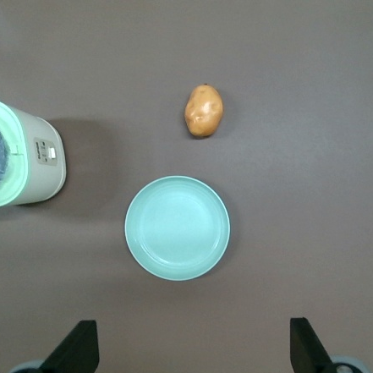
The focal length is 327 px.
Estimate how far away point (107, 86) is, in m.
0.625
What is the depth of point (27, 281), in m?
0.651
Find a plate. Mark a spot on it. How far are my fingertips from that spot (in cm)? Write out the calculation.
Where the fingertips would meet: at (197, 315), depth ≈ 15.5 cm
Plate: at (178, 227), depth ≈ 63.1 cm
Ahead = object depth − fingertip depth = 63.1 − 15.5 = 47.6 cm
Right of the fingertips ≈ -6.7 cm
Down from the fingertips ≈ -0.8 cm
Total distance = √(ahead² + right² + down²) = √(47.6² + (-6.7)² + (-0.8)²) = 48.1 cm
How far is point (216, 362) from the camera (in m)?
0.652
